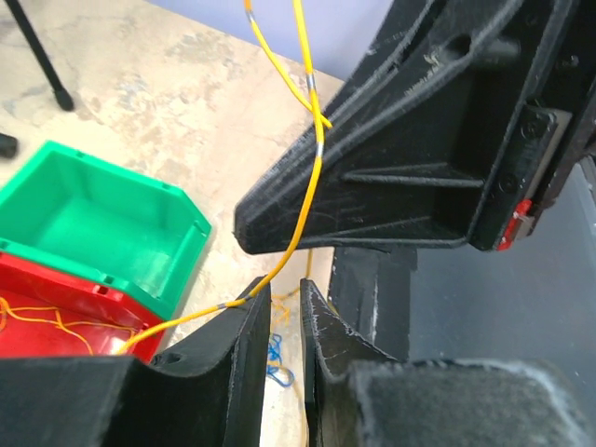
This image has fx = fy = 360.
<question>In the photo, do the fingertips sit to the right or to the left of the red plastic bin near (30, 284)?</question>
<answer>right</answer>
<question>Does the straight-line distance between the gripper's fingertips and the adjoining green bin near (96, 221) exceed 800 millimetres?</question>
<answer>no</answer>
